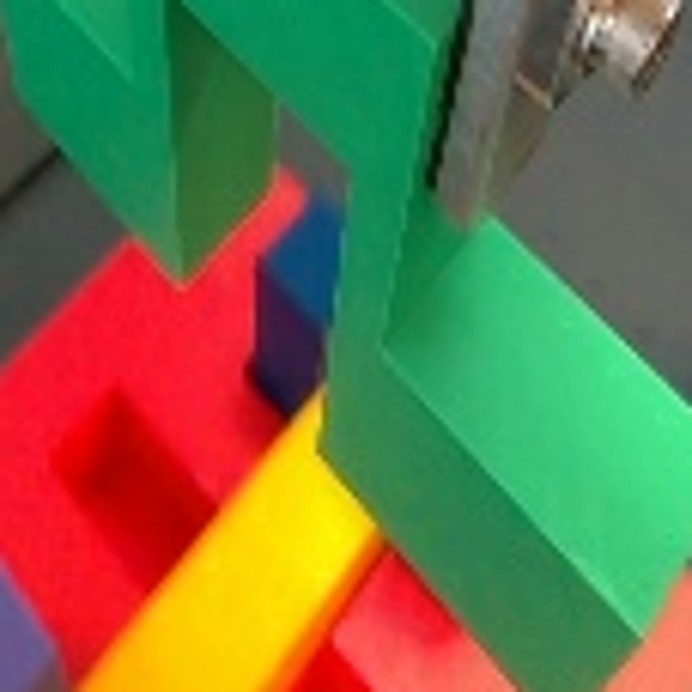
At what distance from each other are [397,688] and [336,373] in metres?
0.156

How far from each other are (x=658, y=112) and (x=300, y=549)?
0.998ft

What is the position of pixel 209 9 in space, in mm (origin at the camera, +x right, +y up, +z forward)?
(-22, 40, 147)

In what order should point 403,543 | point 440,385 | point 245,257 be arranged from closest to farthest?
1. point 440,385
2. point 403,543
3. point 245,257

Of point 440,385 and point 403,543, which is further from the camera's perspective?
point 403,543

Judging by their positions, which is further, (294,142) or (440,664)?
(294,142)

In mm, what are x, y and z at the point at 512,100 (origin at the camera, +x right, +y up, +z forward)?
(20, 23, 117)

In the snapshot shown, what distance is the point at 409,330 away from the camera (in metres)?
0.167

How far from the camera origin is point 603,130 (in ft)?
1.628

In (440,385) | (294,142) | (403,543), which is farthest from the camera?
(294,142)

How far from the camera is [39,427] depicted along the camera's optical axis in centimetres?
33.6

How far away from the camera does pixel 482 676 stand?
32.1 cm

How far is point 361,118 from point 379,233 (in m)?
0.017

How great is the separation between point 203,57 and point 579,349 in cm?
7.8

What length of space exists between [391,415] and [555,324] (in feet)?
0.102

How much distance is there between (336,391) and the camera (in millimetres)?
185

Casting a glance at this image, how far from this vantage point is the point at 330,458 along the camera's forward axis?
0.202m

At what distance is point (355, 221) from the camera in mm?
148

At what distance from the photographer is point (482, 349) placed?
0.168 meters

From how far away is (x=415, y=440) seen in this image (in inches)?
6.71

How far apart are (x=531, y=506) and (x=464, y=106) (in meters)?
0.056

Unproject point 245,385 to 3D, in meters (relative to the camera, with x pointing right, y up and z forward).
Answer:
(-0.037, -0.010, 0.352)

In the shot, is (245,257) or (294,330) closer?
(294,330)
